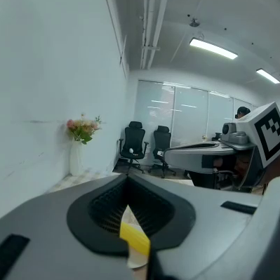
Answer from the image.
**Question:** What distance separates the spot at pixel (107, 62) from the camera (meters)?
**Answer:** approximately 0.877 m

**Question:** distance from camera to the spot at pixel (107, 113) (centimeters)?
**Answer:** approximately 122.8 cm

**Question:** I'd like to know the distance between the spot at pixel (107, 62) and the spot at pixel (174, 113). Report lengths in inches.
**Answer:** approximately 93.4 in

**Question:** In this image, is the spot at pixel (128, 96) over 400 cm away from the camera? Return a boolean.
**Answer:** false

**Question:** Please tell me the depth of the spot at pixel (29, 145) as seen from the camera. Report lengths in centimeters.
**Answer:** approximately 25.3 cm

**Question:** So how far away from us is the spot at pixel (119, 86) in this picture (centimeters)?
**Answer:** approximately 167.5 cm

